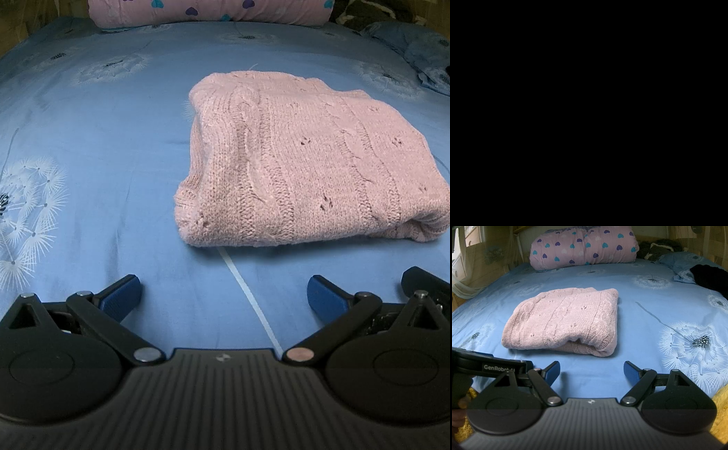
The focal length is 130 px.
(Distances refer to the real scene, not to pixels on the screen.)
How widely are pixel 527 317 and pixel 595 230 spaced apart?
927mm

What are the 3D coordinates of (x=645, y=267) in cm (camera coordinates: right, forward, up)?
(36.2, 72.8, 44.3)

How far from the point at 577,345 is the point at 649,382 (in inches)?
5.22

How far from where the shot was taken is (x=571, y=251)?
80.1 cm

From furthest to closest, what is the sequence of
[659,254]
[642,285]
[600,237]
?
[659,254] → [600,237] → [642,285]

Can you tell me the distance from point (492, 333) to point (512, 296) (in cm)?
34.1

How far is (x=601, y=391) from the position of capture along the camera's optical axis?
5.96 inches

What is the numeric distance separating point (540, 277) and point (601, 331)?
2.782ft

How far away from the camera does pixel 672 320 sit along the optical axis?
0.822 ft

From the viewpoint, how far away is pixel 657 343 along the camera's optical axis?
0.667 ft

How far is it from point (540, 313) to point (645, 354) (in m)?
0.201

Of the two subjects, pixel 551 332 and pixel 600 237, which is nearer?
pixel 551 332

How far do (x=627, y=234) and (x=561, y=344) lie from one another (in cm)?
92.3

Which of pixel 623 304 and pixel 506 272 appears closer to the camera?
pixel 623 304

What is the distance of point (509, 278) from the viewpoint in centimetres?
105.2

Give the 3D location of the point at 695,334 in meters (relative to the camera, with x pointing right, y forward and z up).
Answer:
(0.214, 0.202, -0.003)

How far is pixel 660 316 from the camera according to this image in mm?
268

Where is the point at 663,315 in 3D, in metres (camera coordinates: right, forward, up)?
(0.171, 0.272, 0.043)

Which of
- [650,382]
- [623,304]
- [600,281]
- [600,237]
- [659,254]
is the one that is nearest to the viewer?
[650,382]

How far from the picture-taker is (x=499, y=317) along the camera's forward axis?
38.4 cm

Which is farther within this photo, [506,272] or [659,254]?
[506,272]

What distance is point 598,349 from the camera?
0.179 metres

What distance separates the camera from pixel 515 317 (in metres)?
0.216
